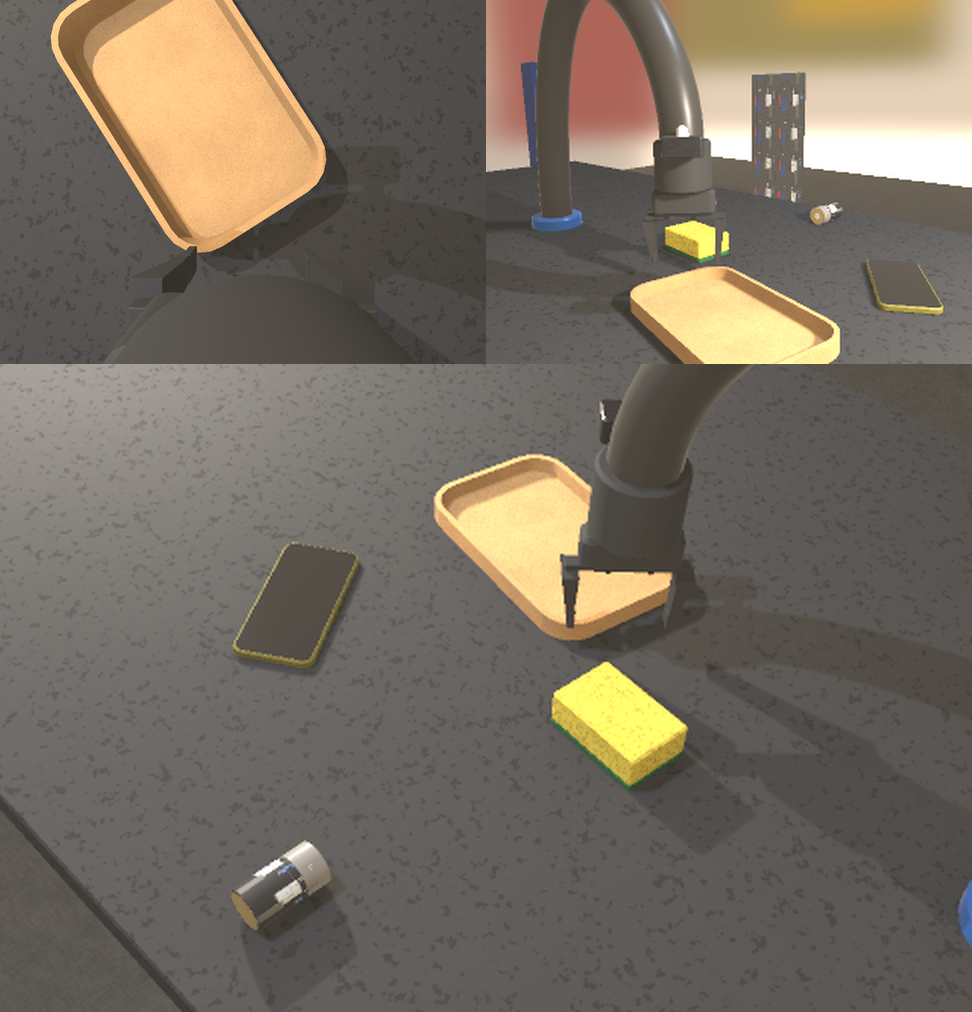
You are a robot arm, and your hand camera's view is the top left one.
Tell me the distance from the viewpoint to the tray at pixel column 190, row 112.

168mm

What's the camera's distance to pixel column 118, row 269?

169mm

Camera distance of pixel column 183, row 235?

159mm

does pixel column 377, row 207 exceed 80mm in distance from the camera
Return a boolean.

true

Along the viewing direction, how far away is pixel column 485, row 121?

170mm

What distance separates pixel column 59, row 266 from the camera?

169mm

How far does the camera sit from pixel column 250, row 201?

166mm

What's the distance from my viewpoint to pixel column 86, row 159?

170mm

